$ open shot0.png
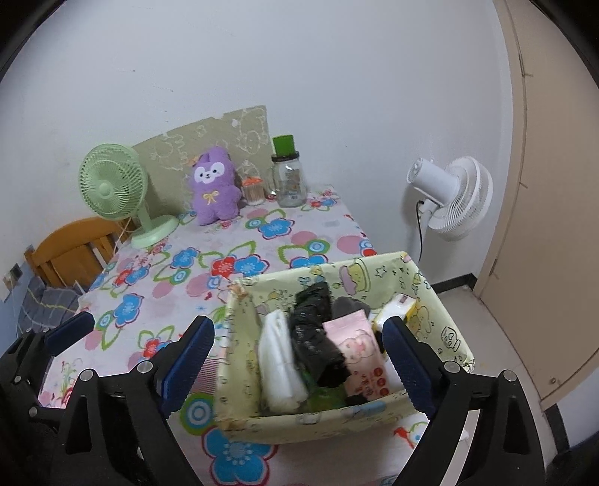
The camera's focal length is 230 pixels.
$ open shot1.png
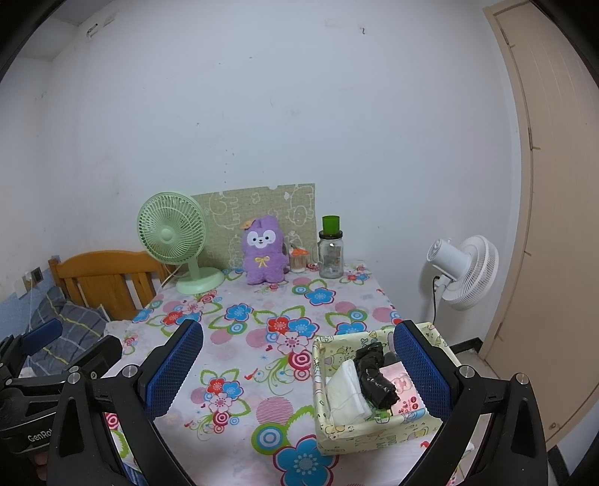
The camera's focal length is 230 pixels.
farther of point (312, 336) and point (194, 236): point (194, 236)
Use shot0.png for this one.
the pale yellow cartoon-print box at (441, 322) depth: 16.5 cm
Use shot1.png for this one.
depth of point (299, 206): 77.3 cm
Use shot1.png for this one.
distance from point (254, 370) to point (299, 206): 55.2 cm
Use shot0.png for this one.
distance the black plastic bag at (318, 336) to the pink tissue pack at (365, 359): 4.8 cm
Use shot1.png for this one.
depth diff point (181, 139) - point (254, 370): 28.3 cm
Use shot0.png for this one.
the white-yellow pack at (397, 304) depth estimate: 20.1 cm
